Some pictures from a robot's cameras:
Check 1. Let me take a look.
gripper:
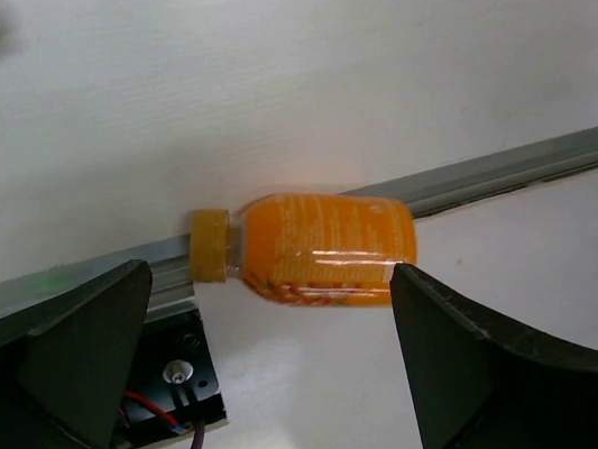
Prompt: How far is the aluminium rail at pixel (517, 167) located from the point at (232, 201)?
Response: 20.8 centimetres

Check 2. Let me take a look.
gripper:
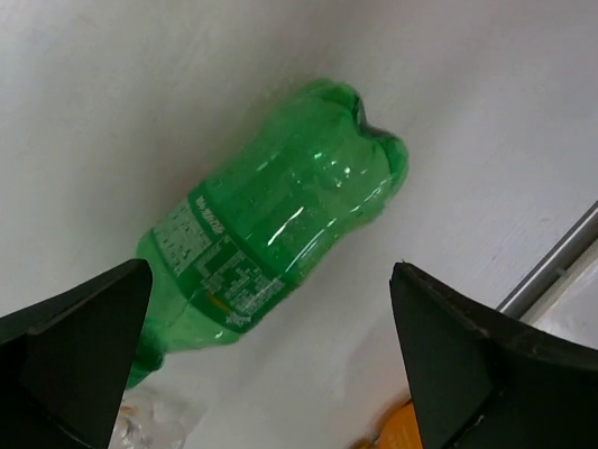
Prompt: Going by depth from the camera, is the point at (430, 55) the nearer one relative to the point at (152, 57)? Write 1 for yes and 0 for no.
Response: 0

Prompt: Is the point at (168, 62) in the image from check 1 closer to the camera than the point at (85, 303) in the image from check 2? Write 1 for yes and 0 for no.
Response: 0

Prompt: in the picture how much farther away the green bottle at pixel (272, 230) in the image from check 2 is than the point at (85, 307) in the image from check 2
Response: 6.1 centimetres

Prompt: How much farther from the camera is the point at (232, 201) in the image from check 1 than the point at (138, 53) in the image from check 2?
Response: 8.2 centimetres

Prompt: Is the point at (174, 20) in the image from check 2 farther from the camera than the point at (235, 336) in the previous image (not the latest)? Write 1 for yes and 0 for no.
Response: 0

